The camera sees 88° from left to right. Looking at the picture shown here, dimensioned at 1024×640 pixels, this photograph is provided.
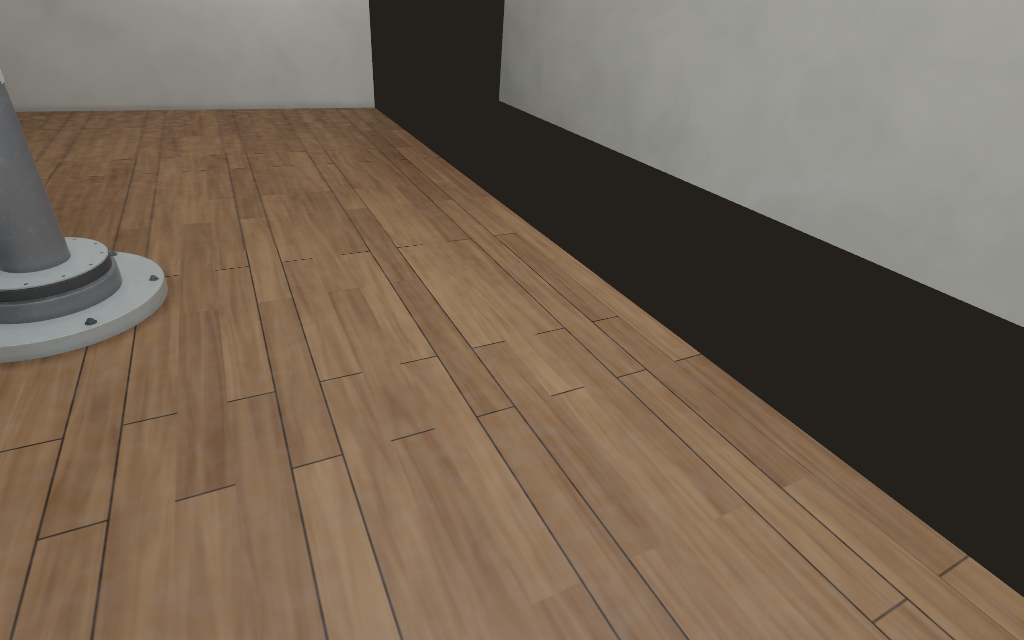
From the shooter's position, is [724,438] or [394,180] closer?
[724,438]

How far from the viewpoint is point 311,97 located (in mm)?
3932

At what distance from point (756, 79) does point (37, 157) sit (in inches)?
135.69

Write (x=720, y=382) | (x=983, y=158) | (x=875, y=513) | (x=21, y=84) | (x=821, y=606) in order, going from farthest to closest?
1. (x=21, y=84)
2. (x=983, y=158)
3. (x=720, y=382)
4. (x=875, y=513)
5. (x=821, y=606)

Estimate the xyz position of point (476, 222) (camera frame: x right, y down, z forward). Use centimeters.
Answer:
(-15.0, -41.2, 225.8)

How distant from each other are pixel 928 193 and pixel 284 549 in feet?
7.818

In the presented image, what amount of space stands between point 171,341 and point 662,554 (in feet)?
4.213

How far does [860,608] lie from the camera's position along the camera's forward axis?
896 millimetres

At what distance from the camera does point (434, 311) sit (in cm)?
161.3

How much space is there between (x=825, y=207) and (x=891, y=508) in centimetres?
165.2

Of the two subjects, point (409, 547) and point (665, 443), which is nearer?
point (409, 547)

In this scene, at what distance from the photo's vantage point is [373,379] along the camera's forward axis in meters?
1.315

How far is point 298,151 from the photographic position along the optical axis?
9.736 ft

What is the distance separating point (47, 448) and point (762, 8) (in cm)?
300.0

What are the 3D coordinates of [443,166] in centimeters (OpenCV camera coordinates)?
(-37.6, -84.2, 292.9)

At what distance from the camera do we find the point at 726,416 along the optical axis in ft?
4.251

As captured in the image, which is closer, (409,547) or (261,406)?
(409,547)

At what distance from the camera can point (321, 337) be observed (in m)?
1.452

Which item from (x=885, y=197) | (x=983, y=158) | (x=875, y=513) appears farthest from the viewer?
(x=885, y=197)

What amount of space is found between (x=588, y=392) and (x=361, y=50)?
361.9 cm

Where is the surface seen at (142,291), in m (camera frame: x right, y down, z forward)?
(-1.037, -0.080, 1.498)

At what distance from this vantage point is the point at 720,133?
9.088ft

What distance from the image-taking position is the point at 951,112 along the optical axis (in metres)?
1.884
